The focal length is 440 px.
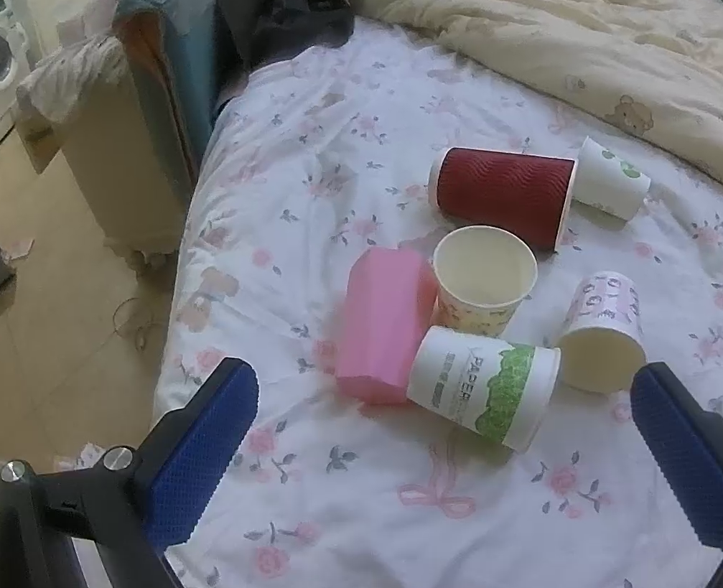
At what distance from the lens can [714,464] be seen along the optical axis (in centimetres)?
5.9

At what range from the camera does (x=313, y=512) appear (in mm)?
252

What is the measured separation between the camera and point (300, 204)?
1.411 ft

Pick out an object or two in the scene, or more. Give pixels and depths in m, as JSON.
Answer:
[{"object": "yellow-patterned cup", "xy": [484, 279], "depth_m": 0.284}, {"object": "floral bed sheet", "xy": [367, 530], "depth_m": 0.243}, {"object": "green-and-white cup", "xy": [482, 386], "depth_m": 0.243}, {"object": "red ribbed cup", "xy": [502, 193], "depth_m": 0.356}, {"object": "pink box", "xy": [380, 326], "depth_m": 0.283}, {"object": "pink-patterned cup", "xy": [601, 333], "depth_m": 0.254}]

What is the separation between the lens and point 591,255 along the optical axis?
374 mm

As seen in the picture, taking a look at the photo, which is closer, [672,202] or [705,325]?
[705,325]

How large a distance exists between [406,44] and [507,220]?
1.676 ft

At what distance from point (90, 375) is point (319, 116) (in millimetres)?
820

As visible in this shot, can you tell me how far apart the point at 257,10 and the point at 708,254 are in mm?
850

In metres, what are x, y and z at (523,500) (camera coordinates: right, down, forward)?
(0.097, 0.136, 0.248)

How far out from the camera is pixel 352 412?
0.977 feet

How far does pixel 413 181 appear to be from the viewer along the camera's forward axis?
453 millimetres

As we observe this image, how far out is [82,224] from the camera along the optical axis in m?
1.22

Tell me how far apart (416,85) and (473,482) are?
20.66 inches

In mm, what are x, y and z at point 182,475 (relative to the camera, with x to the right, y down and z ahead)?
(-38, 38, 81)

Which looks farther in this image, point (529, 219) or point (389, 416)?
point (529, 219)

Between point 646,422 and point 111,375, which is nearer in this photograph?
point 646,422

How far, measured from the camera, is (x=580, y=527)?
0.23m
